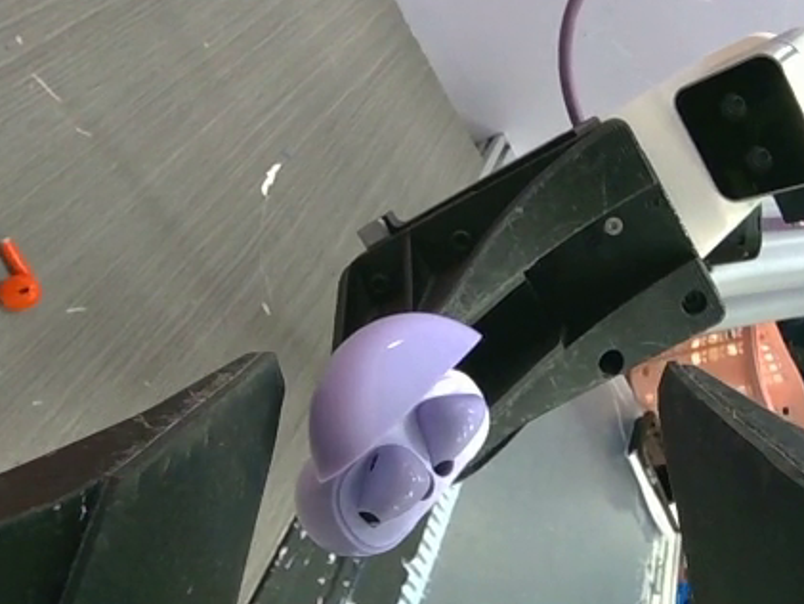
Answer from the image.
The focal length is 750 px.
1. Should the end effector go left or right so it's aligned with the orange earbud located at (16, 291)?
left
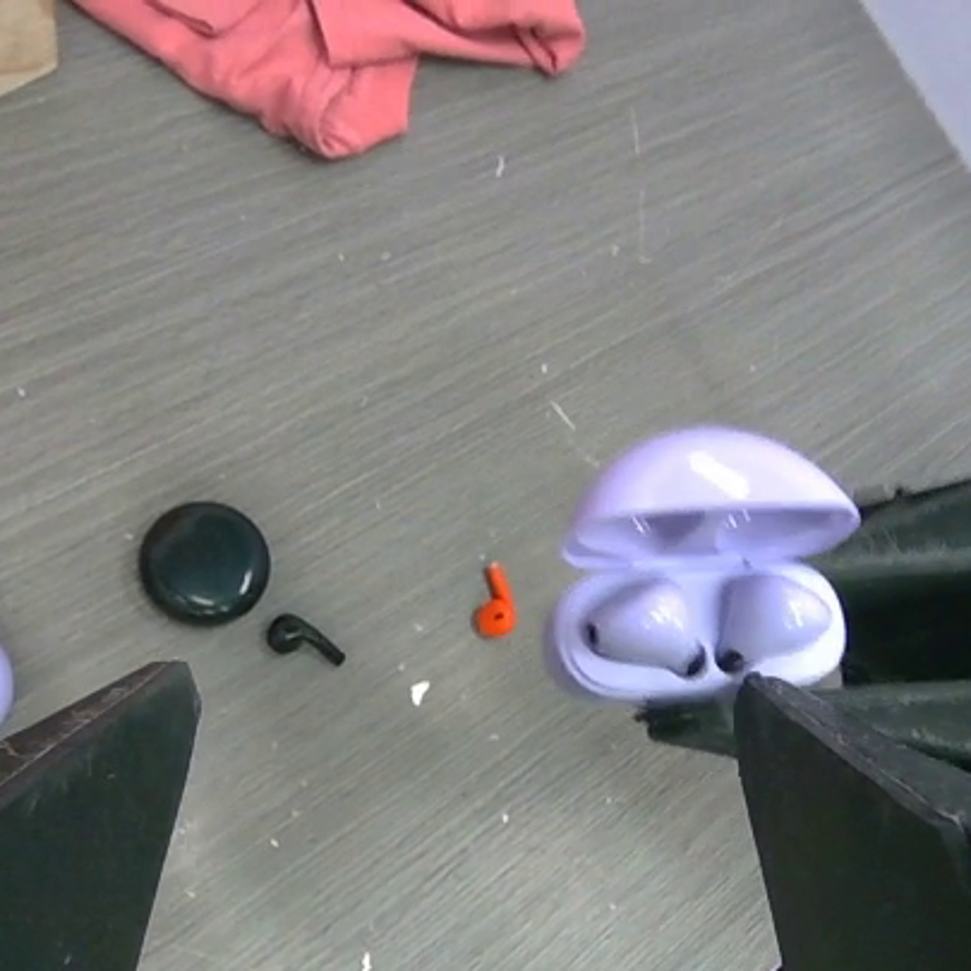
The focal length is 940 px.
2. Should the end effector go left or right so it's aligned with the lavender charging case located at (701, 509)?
right
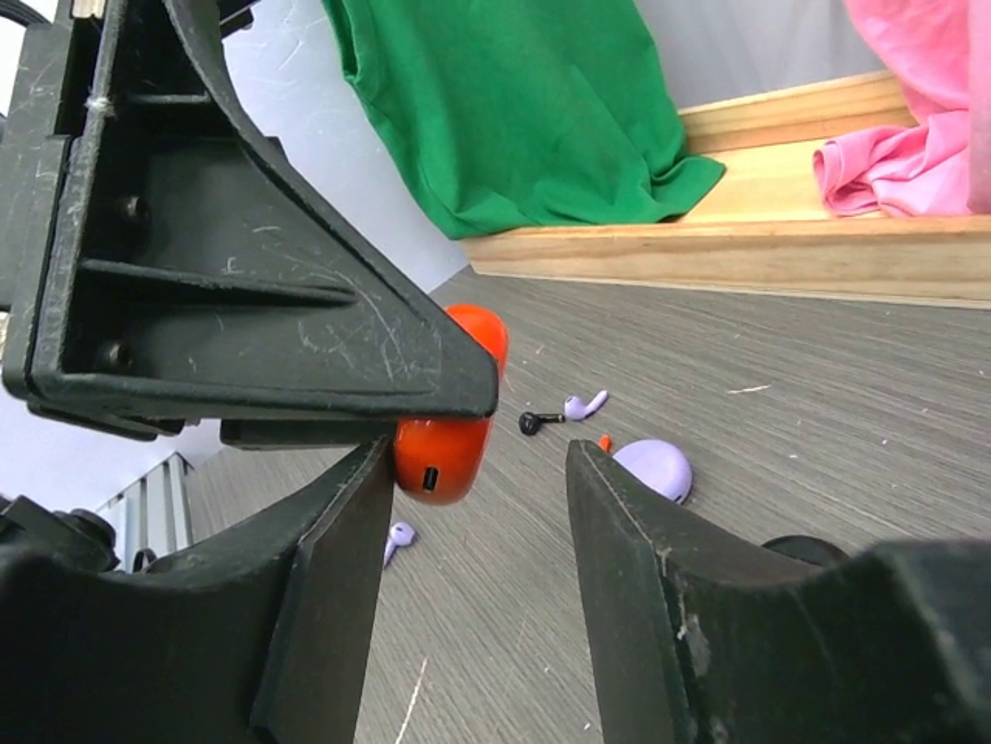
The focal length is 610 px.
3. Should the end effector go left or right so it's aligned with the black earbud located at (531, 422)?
right
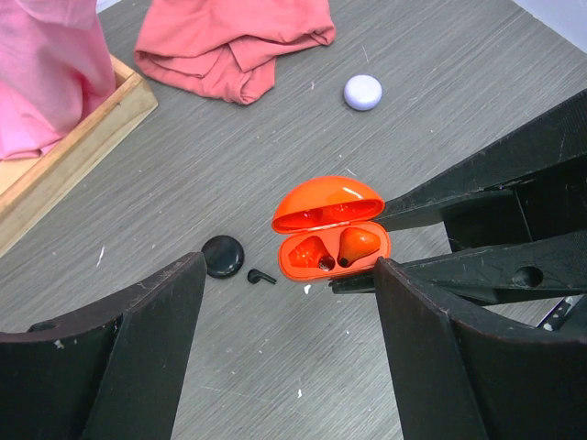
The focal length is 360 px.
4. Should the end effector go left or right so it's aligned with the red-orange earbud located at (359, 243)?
right
